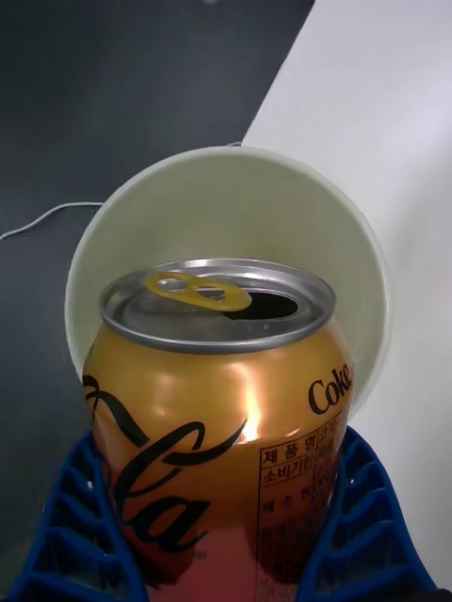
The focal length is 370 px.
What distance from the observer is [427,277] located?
1.562ft

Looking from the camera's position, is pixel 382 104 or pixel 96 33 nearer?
pixel 382 104

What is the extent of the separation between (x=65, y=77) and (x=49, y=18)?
0.911 feet

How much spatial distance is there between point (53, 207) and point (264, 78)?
3.024ft

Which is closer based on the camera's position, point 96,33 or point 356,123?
point 356,123

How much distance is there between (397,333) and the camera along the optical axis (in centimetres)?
46.6

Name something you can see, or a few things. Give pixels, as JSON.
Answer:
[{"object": "can", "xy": [221, 423]}]

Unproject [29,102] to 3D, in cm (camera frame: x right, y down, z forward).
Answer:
(-72.9, -74.9, 137.0)

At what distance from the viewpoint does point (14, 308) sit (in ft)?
4.051

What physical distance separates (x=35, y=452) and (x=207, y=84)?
1.429 meters

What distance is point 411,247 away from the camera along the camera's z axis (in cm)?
48.1

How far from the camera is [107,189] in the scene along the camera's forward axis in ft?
4.293

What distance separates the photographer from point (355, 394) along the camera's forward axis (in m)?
0.232

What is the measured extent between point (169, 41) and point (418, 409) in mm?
1566

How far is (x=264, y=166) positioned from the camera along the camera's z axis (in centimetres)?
25.3

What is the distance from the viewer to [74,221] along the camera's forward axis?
1281mm

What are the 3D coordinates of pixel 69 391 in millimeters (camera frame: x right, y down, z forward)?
(-501, 287, 1189)

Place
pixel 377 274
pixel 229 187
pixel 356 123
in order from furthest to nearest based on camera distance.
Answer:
pixel 356 123
pixel 229 187
pixel 377 274
